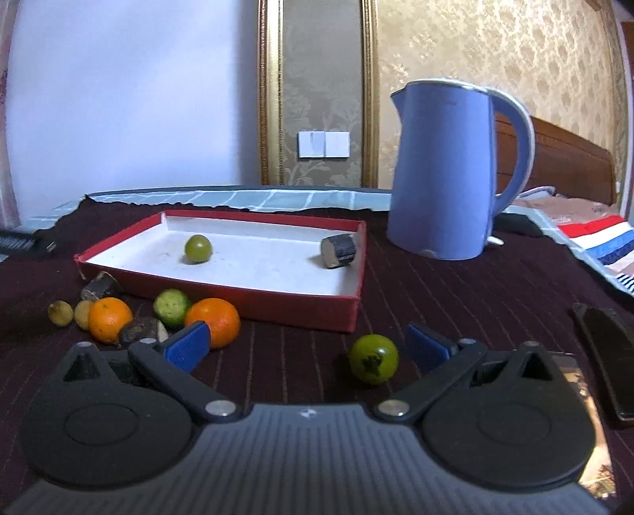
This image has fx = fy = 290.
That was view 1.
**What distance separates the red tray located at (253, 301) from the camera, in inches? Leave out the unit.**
9.0

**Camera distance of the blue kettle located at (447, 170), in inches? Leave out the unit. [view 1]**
12.7

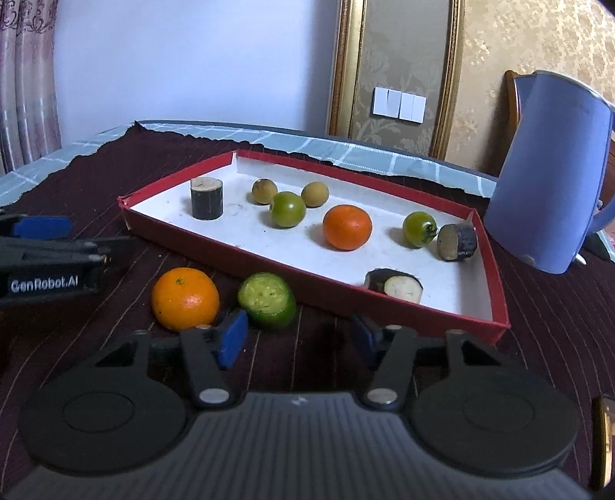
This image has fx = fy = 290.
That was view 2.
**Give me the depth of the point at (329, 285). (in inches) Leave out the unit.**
6.6

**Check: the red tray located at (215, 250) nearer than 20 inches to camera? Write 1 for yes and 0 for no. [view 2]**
1

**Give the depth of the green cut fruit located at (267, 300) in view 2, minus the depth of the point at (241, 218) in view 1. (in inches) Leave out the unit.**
-10.0

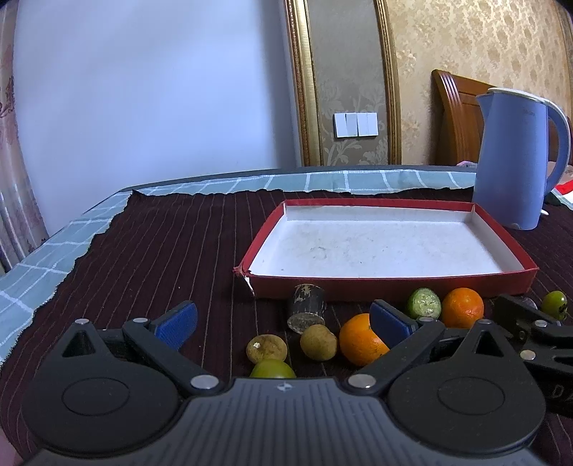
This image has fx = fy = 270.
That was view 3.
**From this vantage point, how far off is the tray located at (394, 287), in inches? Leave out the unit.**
8.8

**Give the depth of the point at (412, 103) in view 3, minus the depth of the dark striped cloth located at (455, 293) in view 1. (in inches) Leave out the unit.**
25.8

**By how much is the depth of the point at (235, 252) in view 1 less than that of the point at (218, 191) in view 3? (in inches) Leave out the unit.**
9.7

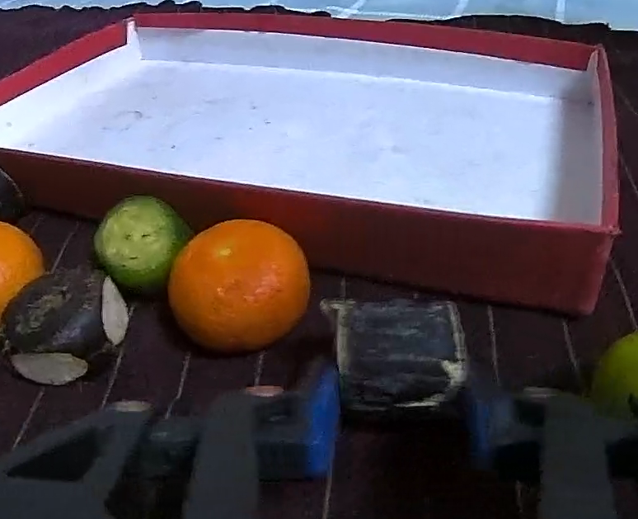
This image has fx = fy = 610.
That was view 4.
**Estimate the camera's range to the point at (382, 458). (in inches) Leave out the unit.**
6.0

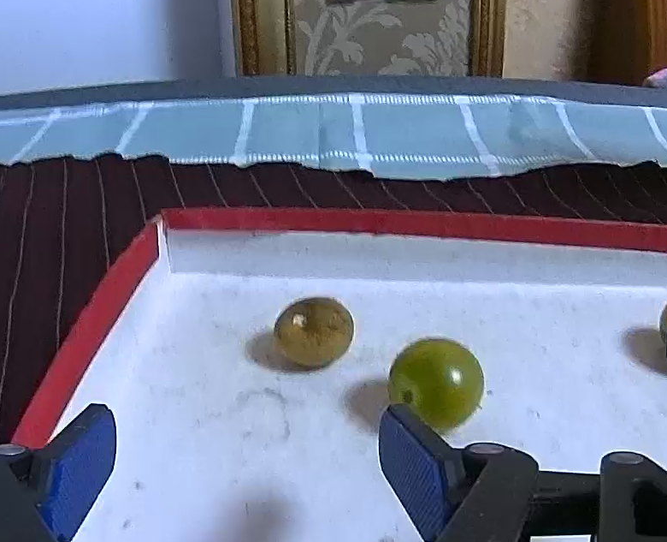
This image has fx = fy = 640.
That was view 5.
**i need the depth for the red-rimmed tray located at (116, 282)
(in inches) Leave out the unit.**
9.9

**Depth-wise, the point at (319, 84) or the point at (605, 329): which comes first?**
point at (605, 329)

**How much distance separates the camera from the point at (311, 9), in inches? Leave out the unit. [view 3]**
27.1

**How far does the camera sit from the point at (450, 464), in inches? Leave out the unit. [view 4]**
5.8

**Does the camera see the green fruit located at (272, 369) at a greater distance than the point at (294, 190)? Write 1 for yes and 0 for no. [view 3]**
0

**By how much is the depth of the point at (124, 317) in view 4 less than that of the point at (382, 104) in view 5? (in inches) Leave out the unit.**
13.1

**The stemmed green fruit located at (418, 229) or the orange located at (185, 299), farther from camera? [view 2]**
stemmed green fruit

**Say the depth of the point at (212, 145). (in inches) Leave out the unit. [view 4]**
11.7

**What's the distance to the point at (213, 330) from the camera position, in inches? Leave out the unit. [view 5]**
10.7

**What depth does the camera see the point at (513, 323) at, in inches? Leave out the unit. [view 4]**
7.4

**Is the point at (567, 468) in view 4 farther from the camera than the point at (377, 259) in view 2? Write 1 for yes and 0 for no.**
0

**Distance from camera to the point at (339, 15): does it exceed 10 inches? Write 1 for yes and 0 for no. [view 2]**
1

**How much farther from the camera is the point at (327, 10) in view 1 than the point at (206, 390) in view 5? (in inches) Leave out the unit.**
20.6

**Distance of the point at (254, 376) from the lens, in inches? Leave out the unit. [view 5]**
9.9

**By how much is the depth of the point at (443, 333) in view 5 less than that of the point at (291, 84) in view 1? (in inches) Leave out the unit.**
23.2

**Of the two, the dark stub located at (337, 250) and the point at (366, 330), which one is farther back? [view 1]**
dark stub located at (337, 250)

